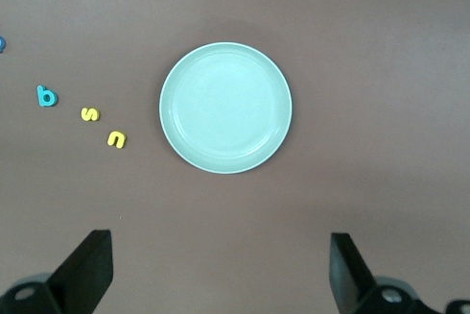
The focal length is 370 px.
* **the blue plate at pixel (225,96) forward offset from the fingertips along the approach axis:** 0.418m
* **in-hand camera vertical offset from the tool axis to the blue plate at pixel (225,96):** 0.025m up
